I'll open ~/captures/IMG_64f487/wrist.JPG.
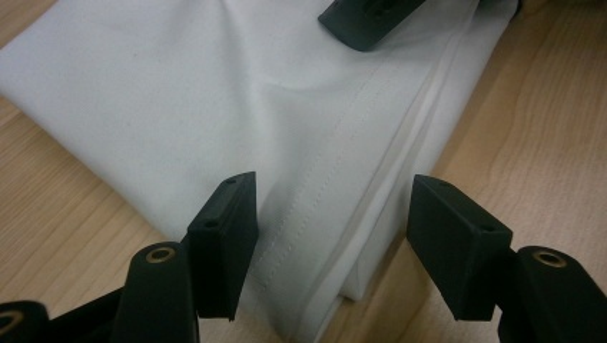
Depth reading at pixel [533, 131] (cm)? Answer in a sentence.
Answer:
The estimated depth of pixel [533, 131] from the camera is 12.1 centimeters.
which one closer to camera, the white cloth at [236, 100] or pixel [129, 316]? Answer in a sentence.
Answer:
Comparing the white cloth at [236, 100] with pixel [129, 316], the nearer to the camera is pixel [129, 316].
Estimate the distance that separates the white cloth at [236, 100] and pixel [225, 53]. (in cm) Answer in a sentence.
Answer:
The direct distance between the white cloth at [236, 100] and pixel [225, 53] works out to 2.7 centimeters.
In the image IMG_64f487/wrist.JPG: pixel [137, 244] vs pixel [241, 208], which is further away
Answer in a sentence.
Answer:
Of pixel [137, 244] and pixel [241, 208], the camera is farther from pixel [137, 244].
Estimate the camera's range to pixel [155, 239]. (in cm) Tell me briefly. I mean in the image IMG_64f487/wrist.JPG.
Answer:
Pixel [155, 239] is at a depth of 10.5 centimeters.
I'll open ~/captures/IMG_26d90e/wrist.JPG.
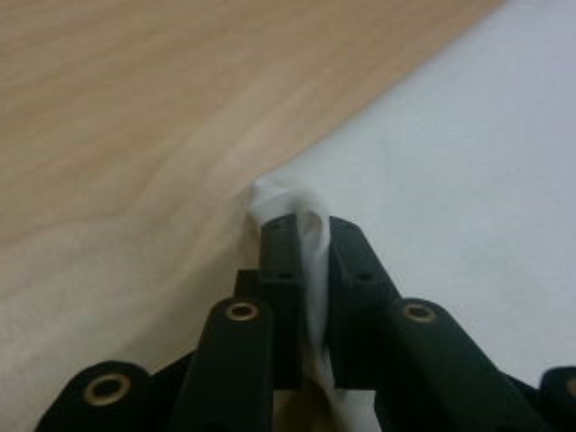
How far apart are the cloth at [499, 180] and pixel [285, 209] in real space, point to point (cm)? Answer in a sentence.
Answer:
Taking depth into account, the cloth at [499, 180] and pixel [285, 209] are 8.6 centimeters apart.
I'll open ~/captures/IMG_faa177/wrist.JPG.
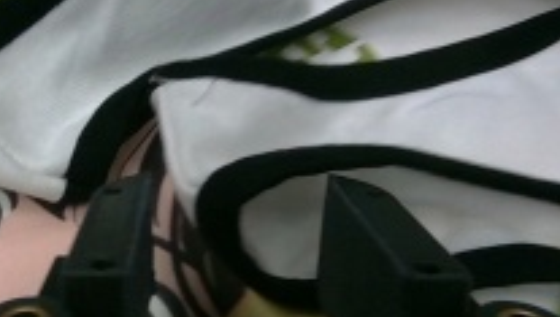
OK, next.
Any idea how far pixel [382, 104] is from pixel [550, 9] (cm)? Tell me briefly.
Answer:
distance from pixel [382, 104] to pixel [550, 9] is roughly 6.9 centimeters
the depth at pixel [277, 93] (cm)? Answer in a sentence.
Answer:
Relative to the camera, pixel [277, 93] sits at a depth of 12.9 centimeters.
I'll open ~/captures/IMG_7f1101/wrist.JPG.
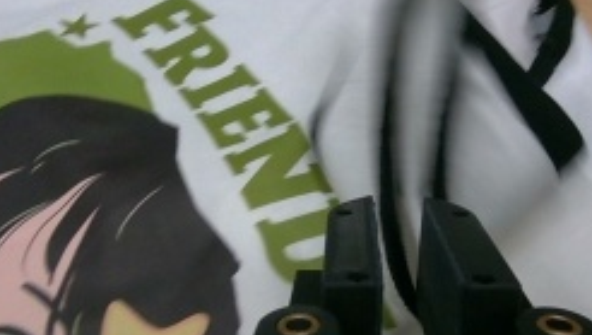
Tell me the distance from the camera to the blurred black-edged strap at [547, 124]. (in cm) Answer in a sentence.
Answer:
The scene depth at the blurred black-edged strap at [547, 124] is 15.4 centimeters.
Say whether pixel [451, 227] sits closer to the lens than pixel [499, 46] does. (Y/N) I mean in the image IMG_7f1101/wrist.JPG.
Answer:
Y.
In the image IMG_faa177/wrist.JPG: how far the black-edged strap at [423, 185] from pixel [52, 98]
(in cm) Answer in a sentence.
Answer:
The distance of the black-edged strap at [423, 185] from pixel [52, 98] is about 8.3 centimeters.
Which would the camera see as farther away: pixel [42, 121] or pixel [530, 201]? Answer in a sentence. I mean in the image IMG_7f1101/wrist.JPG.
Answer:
Depth comparison of pixel [42, 121] and pixel [530, 201]: the farther is pixel [42, 121].
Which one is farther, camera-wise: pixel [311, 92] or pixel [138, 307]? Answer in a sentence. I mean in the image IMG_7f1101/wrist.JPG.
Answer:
Of the two, pixel [311, 92] and pixel [138, 307], the farther is pixel [311, 92].
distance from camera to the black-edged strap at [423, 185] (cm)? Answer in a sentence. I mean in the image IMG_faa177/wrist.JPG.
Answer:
Seen from the camera, the black-edged strap at [423, 185] lies at a depth of 10.9 centimeters.
